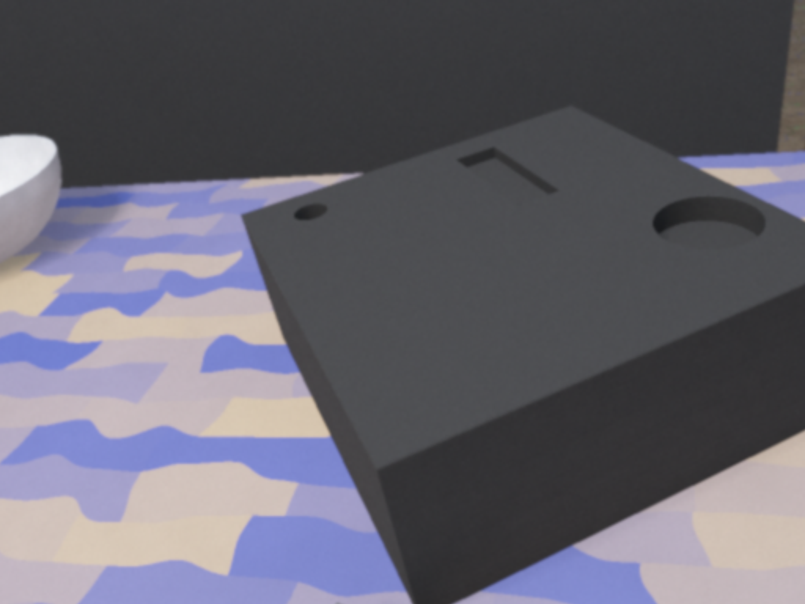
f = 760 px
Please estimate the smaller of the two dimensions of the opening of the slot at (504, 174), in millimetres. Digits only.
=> 23
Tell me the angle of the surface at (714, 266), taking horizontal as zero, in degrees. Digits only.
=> 0
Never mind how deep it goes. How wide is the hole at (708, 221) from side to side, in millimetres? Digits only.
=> 44
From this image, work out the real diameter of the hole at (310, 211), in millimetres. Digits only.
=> 17
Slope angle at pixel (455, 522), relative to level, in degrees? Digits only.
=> 90
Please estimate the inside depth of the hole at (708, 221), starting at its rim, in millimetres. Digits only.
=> 12
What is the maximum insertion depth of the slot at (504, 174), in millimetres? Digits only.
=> 6
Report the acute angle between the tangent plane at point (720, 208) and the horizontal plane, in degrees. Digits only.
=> 90
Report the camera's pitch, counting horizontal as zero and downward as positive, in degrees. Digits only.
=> 33
